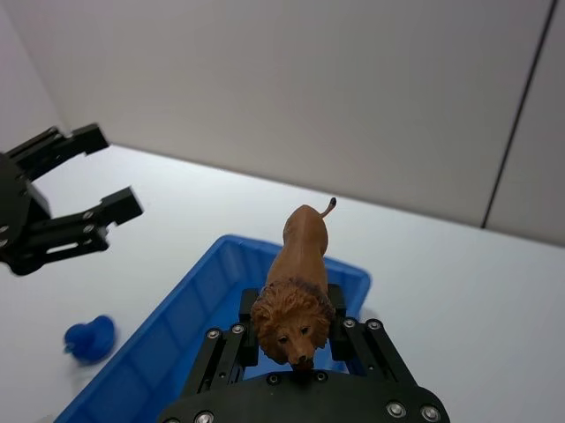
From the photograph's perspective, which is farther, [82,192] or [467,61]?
[82,192]

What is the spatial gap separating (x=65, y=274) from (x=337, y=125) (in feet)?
1.450

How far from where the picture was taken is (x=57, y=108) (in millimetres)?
889

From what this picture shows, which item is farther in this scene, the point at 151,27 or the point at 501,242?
the point at 151,27

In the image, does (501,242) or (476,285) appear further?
(501,242)

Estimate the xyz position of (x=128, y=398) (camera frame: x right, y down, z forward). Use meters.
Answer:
(-0.135, 0.167, 0.306)

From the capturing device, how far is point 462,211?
1.550 ft

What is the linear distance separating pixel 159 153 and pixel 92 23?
26.7cm

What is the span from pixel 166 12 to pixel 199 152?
24.8 cm

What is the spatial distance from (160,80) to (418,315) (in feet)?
1.865

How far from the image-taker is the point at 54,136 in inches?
9.40

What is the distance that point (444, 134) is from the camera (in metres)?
0.426

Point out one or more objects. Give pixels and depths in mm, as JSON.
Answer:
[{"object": "brown lion doll", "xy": [299, 269], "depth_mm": 155}, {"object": "blue box", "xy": [199, 295], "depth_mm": 373}]

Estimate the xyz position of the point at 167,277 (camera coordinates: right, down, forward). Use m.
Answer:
(-0.153, 0.088, 0.468)

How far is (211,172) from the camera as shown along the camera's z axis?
66.3 centimetres

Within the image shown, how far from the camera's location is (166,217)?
0.566m

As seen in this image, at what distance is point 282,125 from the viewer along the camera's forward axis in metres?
0.548

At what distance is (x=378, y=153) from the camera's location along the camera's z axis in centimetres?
49.0
